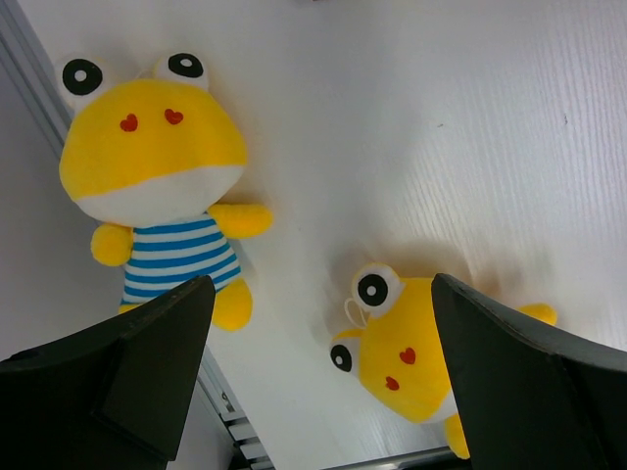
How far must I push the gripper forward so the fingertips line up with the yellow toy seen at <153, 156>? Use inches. 4.0 in
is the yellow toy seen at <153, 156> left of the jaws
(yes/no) yes
